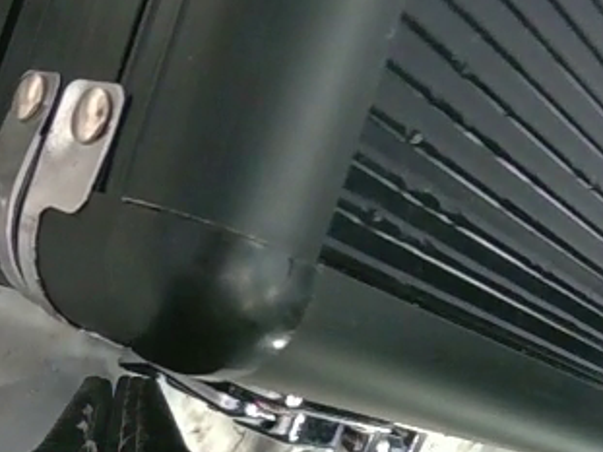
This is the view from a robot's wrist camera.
Operator: Are the camera and pixel (51, 144) more than 40 mm apart?
Robot: yes
Operator: If I'm looking through this camera, how far away is pixel (334, 78)? Tell me briefly.
Robot: 82 mm, roughly.
Operator: Estimate the camera's range to pixel (26, 113). Tell me briefly.
Robot: Roughly 97 mm from the viewpoint.
Operator: Estimate how far from the lens pixel (253, 258) is. Tell me briefly.
Robot: Looks like 79 mm.
Operator: From pixel (26, 113), how far is pixel (334, 78)? Answer in a sentence.
Robot: It comes to 38 mm.
Operator: So how far away from us is pixel (214, 260) in this picture? Answer in a sentence.
Robot: That's 78 mm.
Operator: Please report the distance between the lens and pixel (404, 208). Answer in a sentence.
Robot: That's 95 mm.
